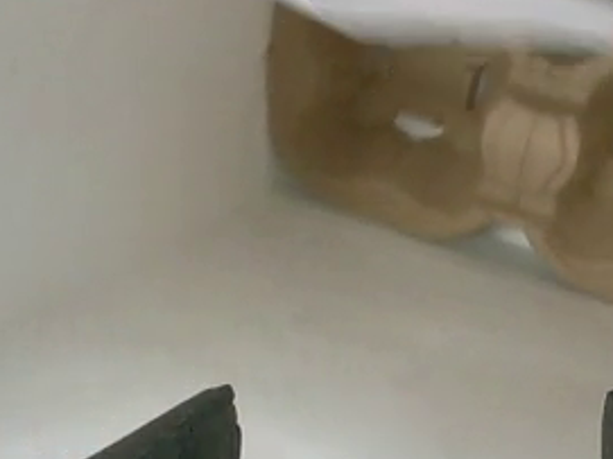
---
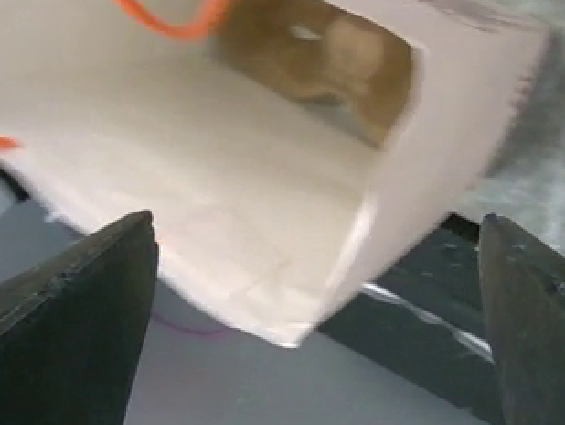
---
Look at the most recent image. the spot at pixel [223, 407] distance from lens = 61.4 centimeters.
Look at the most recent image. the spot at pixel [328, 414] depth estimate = 56.7 centimeters.
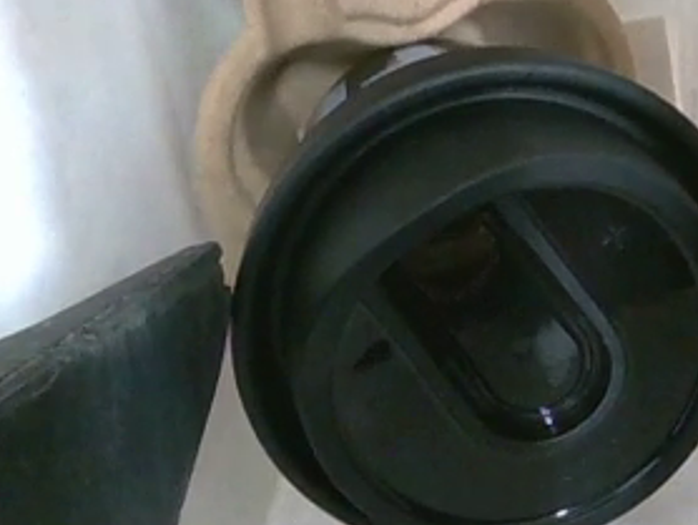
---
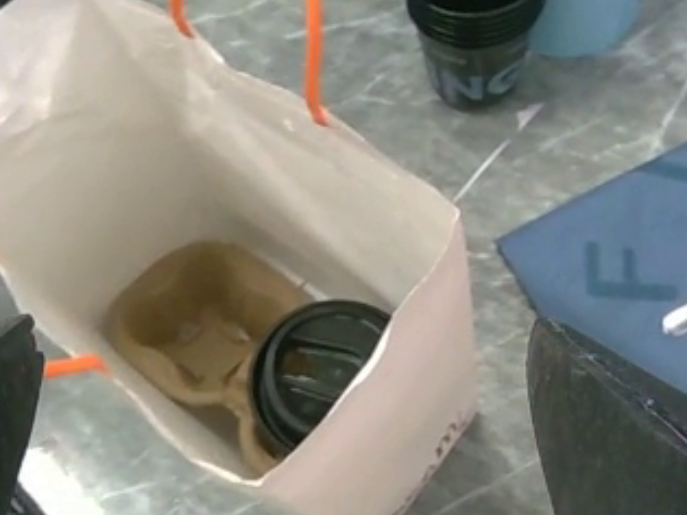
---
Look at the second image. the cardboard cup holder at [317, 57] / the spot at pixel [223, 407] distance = 30.5 centimeters.
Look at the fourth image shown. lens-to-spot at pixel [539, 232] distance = 56.8 centimeters.
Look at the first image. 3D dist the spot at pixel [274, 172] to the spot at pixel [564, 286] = 13.0 centimeters.
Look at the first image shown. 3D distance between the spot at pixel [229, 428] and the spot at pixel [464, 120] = 25.4 centimeters.
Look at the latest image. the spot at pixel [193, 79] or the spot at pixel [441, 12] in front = The spot at pixel [193, 79].
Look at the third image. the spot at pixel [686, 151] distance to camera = 14.4 centimeters.
